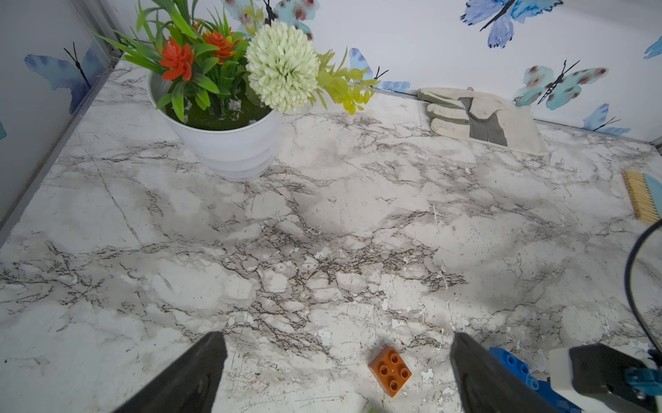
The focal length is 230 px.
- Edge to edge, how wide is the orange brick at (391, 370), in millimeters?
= 34
